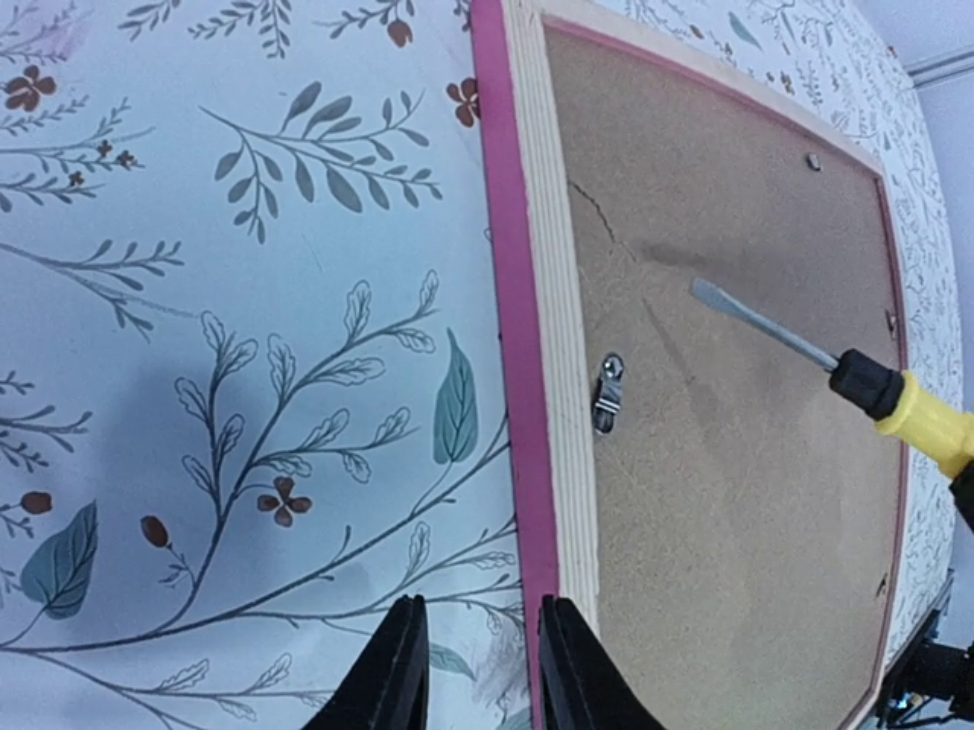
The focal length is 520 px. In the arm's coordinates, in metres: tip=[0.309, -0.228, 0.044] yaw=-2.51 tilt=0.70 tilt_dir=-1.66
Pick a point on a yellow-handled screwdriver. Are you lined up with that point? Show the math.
Yellow-handled screwdriver: at (904, 411)
Spot straight below the gripper: (409, 562)
Error right in the image ≈ 0.100 m
Error up in the image ≈ 0.038 m
Image right, in the arm's axes = (cos(yaw), sin(yaw)) = (cos(-2.51), sin(-2.51)) = (-0.807, -0.590)
Image up, in the arm's axes = (-sin(yaw), cos(yaw)) = (0.590, -0.807)
Move = error right × image right + error up × image up = 0.100 × (-0.807, -0.590) + 0.038 × (0.590, -0.807) = (-0.058, -0.090) m
Target = tip + move = (0.309, -0.228) + (-0.058, -0.090) = (0.251, -0.318) m
Distance to move = √((-0.058)² + (-0.090)²) = 0.107 m
Lined up (within 0.02 m)? 0.107 ≥ 0.02, so no
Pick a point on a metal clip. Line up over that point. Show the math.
Metal clip: at (606, 406)
Spot straight below the gripper: (409, 562)
Error right in the image ≈ 0.052 m
Error up in the image ≈ 0.041 m
Image right, in the arm's axes = (cos(yaw), sin(yaw)) = (cos(-2.51), sin(-2.51)) = (-0.807, -0.590)
Image up, in the arm's axes = (-sin(yaw), cos(yaw)) = (0.590, -0.807)
Move = error right × image right + error up × image up = 0.052 × (-0.807, -0.590) + 0.041 × (0.590, -0.807) = (-0.018, -0.064) m
Target = tip + move = (0.309, -0.228) + (-0.018, -0.064) = (0.291, -0.292) m
Distance to move = √((-0.018)² + (-0.064)²) = 0.066 m
Lined up before the move (within 0.02 m)? 0.066 ≥ 0.02, so no
